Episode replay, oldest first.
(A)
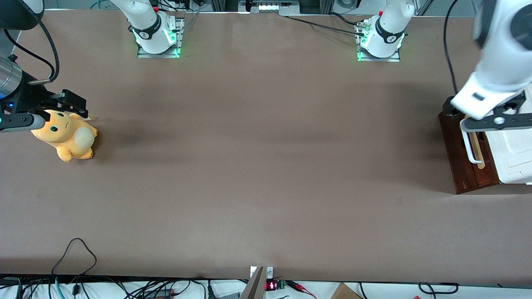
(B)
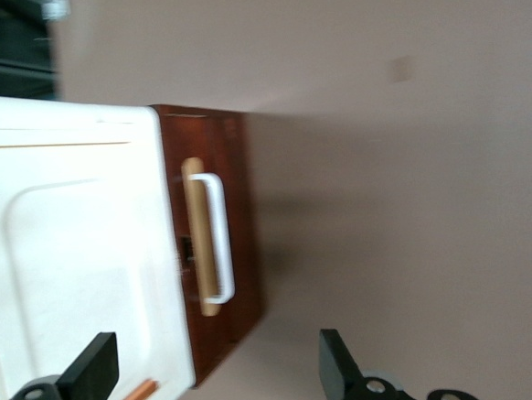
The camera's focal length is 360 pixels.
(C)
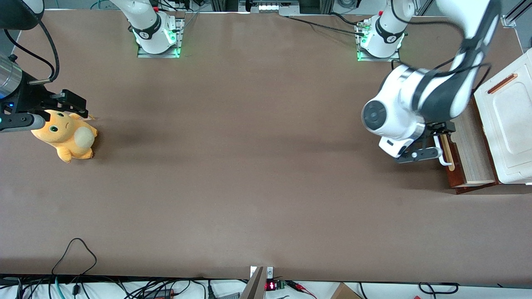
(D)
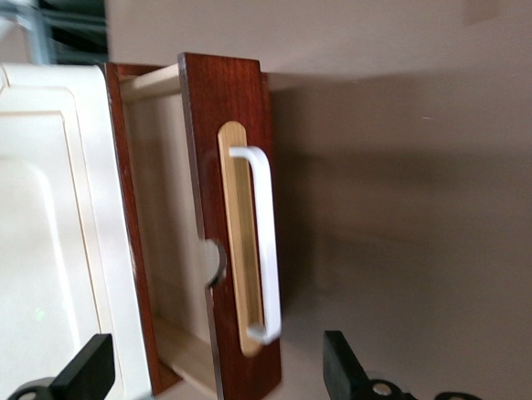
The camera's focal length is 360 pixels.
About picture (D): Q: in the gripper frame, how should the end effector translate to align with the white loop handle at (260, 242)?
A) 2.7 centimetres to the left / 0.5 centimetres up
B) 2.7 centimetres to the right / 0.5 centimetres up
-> B
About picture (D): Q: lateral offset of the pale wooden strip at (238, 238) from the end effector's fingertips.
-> 1.0 centimetres to the right
